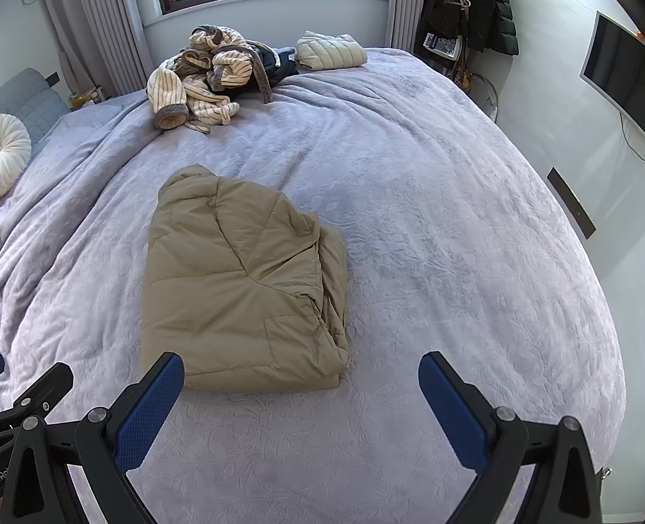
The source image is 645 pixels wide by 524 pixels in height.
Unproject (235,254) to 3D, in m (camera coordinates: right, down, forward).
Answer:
(-0.107, -0.010, 0.336)

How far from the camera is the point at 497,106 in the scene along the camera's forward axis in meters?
1.371

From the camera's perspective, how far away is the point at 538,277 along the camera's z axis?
434 mm

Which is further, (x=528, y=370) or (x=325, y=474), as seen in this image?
(x=528, y=370)

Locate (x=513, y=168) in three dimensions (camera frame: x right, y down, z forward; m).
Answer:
(0.510, -0.250, 0.587)

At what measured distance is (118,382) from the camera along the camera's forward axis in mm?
327

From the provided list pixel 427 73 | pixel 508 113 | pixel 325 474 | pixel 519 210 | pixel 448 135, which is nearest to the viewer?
pixel 325 474

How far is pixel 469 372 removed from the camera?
0.352 meters

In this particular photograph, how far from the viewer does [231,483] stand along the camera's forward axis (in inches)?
10.29

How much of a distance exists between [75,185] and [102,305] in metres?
0.386

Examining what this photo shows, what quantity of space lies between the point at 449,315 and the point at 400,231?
17.2cm

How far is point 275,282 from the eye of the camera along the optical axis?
327 mm

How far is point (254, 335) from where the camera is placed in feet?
0.963

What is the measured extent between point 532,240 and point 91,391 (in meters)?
0.888

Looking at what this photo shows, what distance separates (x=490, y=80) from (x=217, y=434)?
2173mm

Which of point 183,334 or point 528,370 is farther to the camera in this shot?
point 528,370

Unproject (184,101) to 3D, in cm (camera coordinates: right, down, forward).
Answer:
(-40.3, -49.4, 67.3)

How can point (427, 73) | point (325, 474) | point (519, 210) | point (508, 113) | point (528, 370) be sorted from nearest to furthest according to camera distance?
point (325, 474), point (528, 370), point (519, 210), point (427, 73), point (508, 113)

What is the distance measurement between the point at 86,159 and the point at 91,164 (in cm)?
18.3

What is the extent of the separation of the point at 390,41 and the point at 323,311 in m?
1.782

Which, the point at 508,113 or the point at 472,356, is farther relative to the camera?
the point at 508,113

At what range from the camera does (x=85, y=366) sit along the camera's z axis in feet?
1.102

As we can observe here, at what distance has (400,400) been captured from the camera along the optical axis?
0.334 m
